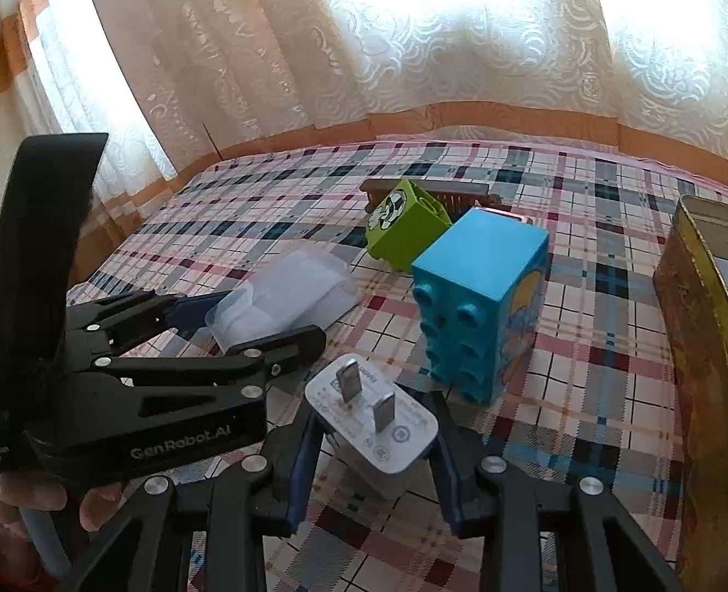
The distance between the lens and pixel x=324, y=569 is four inches.
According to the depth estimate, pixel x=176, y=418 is three inches from the camera.
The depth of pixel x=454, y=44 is eleven inches.
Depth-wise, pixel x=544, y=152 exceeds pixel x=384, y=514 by six inches.
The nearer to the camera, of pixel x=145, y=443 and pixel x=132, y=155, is pixel x=145, y=443.
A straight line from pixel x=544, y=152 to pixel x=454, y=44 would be six inches long.
